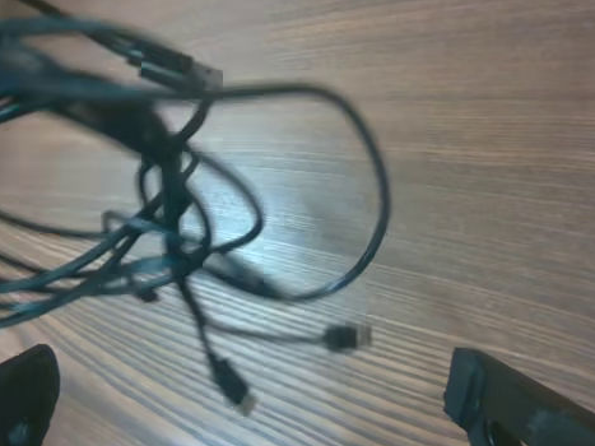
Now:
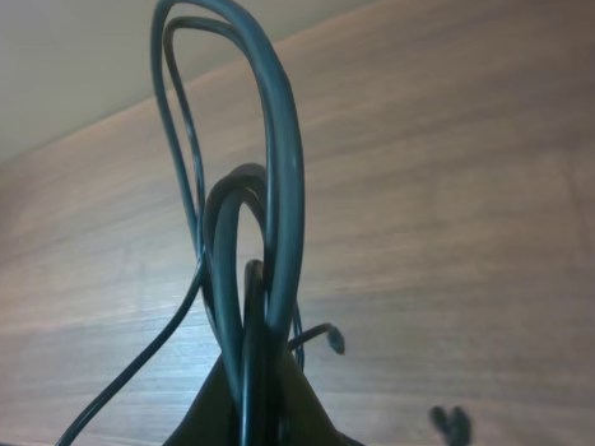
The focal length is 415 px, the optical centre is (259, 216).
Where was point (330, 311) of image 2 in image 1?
[404, 177]
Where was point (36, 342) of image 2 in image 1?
[75, 153]
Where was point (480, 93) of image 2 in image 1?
out of view
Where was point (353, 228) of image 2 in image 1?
[461, 86]
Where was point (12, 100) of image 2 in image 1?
out of view
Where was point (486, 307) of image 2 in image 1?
out of view
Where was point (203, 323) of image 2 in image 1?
[251, 163]
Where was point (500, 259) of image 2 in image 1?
out of view
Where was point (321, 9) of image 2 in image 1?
out of view
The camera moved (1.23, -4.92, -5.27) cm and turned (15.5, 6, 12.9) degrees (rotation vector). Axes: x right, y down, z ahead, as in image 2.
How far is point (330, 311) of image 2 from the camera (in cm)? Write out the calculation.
Match in image 1: (404, 177)
Lens distortion: small
With the camera's turn undone = (404, 177) rotated by (-15.5, -6, -12.9) degrees = (358, 263)
Shift in y = 263 − 311 = -48 px
Pixels from centre = 263 − 216 = 47 px
Depth = (focal length × move down − pixels from centre × move ahead) ÷ shift = (415 × (-4.92) − 47 × (-5.27)) ÷ (-48) = (-2041.8 − (-247.69)) ÷ (-48) = -1794.11 ÷ (-48) = 37.4 cm
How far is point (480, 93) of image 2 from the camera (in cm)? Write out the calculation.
Match in image 1: out of view, so can't triangulate
Depth by eye ≈ 39.4 cm
